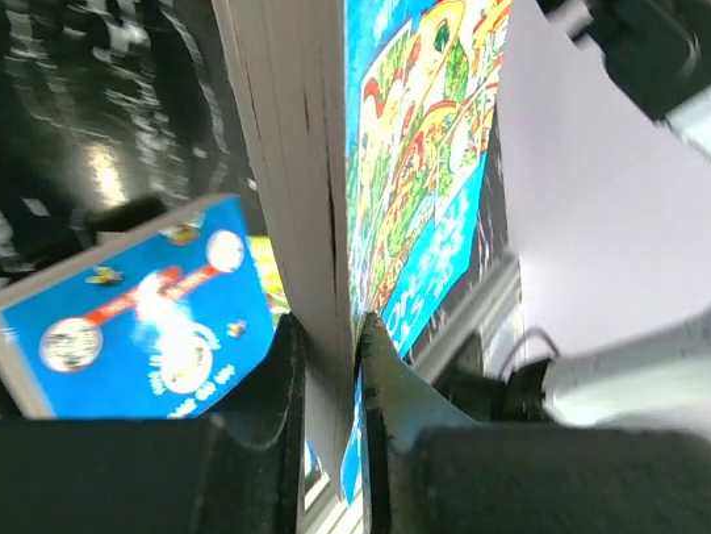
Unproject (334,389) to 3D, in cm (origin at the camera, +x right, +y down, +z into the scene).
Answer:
(-0.5, 3.1, 13.2)

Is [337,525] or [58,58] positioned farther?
[337,525]

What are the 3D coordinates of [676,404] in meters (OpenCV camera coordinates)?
(0.284, 0.122, 0.457)

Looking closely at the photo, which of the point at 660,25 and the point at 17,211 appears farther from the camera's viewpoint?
the point at 660,25

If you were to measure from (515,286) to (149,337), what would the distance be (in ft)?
2.351

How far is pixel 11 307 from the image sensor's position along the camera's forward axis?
0.626ft

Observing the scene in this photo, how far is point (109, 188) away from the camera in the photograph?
0.874ft

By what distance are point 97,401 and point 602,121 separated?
702mm

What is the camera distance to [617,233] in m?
0.756

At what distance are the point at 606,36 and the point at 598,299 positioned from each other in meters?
0.629

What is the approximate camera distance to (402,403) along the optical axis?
0.276 ft

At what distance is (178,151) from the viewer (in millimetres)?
300

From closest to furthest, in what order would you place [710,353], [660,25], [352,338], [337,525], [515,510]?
[515,510] < [352,338] < [660,25] < [710,353] < [337,525]

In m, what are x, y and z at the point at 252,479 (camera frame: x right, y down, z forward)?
(-0.010, 0.021, 0.050)

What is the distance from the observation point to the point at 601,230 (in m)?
0.764

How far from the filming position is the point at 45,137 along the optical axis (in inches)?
9.35

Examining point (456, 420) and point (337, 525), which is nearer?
point (456, 420)

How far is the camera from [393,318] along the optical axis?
181mm

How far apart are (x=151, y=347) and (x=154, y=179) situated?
0.101 meters

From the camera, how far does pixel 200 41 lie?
30.7 centimetres

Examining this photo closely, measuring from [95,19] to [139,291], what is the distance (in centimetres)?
14.2

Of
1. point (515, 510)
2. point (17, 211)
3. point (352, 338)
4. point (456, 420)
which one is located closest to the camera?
point (515, 510)

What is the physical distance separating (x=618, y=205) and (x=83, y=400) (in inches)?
28.78
